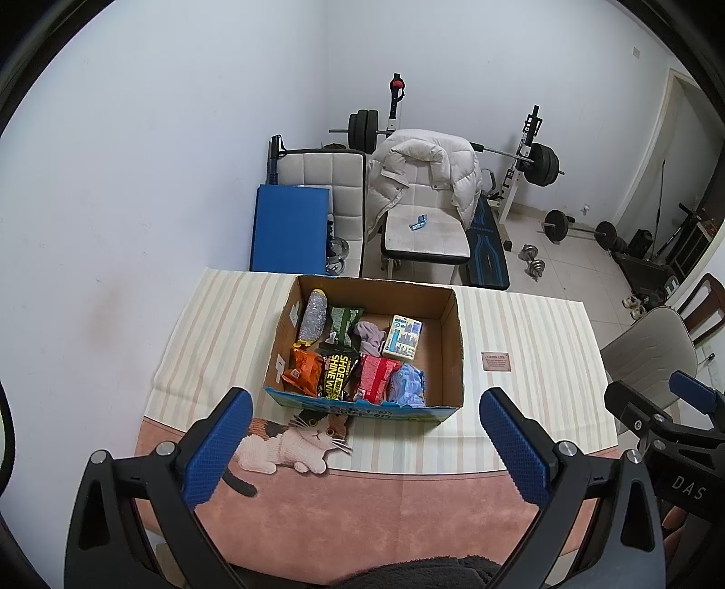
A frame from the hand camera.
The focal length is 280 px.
[request] Estimate depth: the orange pack at pixel (x=302, y=367).
[reply] 19.9in
[request] I want to know how far the surface at (x=565, y=204) is from the camera.
[reply] 79.7in
[request] How far back from the lens is the blue pouch at pixel (x=409, y=385)?
[reply] 19.4in
[request] what is distance of the surface at (x=219, y=335) to the camera
[reply] 23.5in
[request] How far away does the red pack at pixel (x=377, y=376) sit from the point where this was shot?
[reply] 19.6in
[request] Tell me the distance from the viewpoint to the silver pouch at pixel (x=313, y=316).
[reply] 22.5in
[request] Find the real distance, not the image one, between the black shoe-shine pack at pixel (x=338, y=372) and the green pack at pixel (x=343, y=322).
[reply] 4.1in
